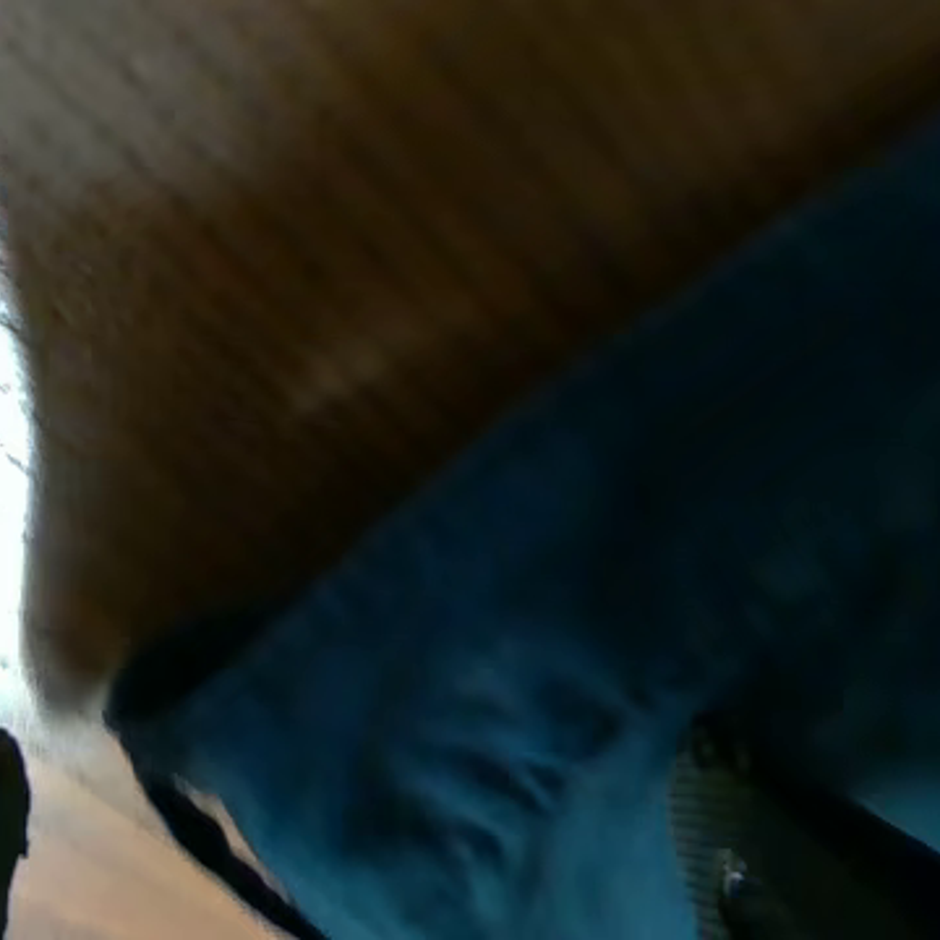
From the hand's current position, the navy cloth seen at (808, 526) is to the right.
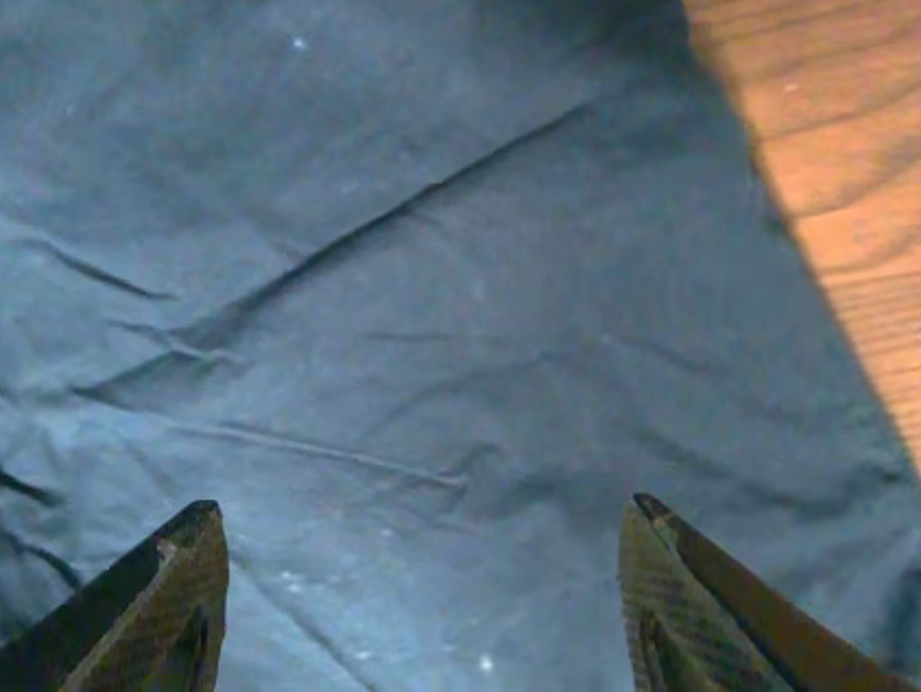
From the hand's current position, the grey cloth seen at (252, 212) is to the left.
